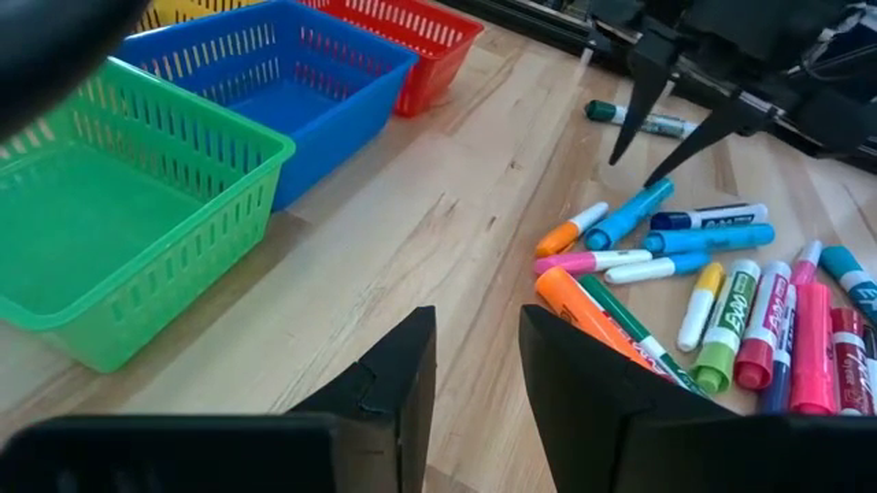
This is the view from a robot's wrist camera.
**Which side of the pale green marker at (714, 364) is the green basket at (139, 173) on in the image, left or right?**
left

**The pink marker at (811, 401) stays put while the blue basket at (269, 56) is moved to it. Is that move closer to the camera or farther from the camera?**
closer

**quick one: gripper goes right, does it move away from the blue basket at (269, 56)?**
yes

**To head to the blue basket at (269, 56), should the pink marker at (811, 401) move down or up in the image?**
up

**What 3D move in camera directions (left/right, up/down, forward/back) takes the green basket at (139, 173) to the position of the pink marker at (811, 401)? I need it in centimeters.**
33.9 centimeters right, 11.5 centimeters down, 1.3 centimeters back

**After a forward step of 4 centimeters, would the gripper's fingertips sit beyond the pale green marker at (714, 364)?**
no

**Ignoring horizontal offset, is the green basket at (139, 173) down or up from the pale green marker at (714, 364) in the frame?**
up

